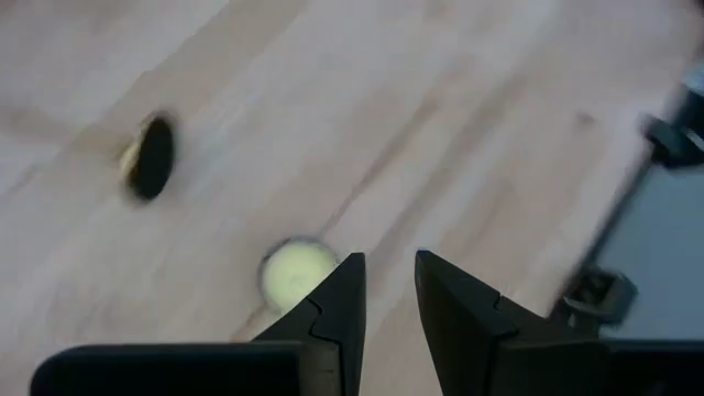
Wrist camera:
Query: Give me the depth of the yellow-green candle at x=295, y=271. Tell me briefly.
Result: 268 millimeters or so.
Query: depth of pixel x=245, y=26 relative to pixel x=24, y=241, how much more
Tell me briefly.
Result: Approximately 56 millimeters.
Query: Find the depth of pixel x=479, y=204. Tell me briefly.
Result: 350 millimeters or so.
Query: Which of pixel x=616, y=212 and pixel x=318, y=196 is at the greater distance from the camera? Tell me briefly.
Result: The farther one is pixel x=616, y=212.
